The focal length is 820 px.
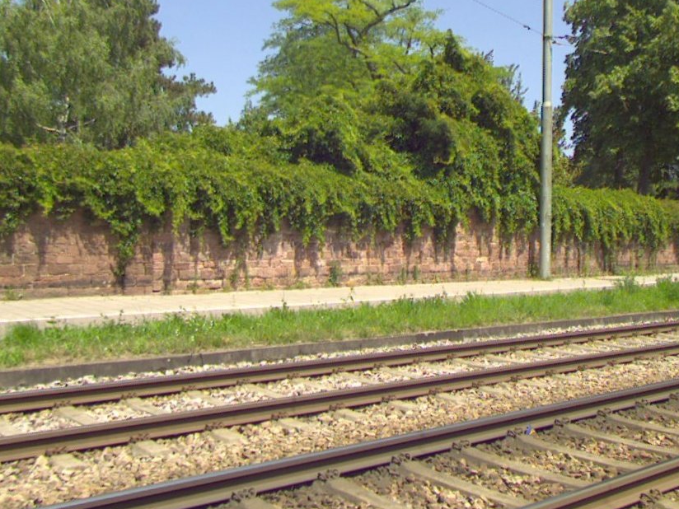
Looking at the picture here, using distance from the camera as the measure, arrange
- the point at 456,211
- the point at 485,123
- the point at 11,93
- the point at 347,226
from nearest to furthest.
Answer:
the point at 347,226, the point at 456,211, the point at 485,123, the point at 11,93

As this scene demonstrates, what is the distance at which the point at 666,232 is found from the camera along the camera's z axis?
2889 cm

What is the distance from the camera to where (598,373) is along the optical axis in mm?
9434

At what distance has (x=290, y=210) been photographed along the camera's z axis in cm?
1730

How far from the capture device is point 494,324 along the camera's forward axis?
12439 mm

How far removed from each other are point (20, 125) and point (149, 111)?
640 centimetres

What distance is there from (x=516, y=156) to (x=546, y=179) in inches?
56.9

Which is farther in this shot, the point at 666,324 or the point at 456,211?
the point at 456,211

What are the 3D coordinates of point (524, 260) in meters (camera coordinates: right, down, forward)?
(5.29, 0.16, 23.48)

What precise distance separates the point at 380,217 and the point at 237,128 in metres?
3.88

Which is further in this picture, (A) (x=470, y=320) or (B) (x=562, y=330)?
(B) (x=562, y=330)

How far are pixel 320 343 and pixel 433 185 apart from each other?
36.0 feet

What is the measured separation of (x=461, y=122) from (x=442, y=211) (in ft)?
8.56

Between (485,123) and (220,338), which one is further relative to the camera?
(485,123)

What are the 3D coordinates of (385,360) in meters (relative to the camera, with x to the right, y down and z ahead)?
(0.55, 1.21, 9.83)

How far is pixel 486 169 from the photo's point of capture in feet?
70.8

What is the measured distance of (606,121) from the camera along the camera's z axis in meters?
37.7

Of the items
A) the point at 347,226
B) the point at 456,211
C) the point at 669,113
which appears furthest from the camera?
the point at 669,113

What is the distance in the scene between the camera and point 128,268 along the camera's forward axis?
1480 cm

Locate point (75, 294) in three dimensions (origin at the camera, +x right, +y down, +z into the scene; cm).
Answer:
(-462, 67, 1425)

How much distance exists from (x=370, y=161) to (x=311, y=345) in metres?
10.0

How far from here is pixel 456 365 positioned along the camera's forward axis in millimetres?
10061

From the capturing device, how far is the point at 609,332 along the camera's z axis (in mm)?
12995
